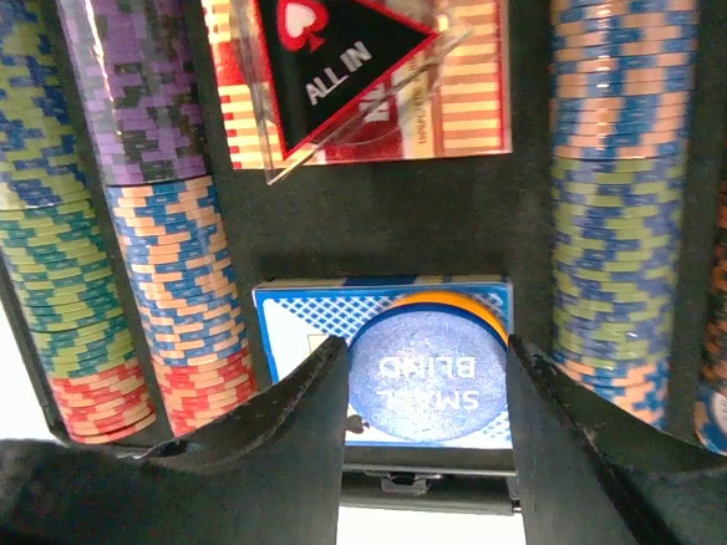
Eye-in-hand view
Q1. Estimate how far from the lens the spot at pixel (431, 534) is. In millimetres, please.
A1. 293 mm

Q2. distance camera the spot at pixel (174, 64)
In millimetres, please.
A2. 177 mm

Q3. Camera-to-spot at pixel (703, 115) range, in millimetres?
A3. 144 mm

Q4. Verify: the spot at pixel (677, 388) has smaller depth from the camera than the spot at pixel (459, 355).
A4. No

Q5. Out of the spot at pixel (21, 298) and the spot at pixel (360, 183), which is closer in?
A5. The spot at pixel (360, 183)

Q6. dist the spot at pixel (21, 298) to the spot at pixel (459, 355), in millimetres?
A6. 171 mm

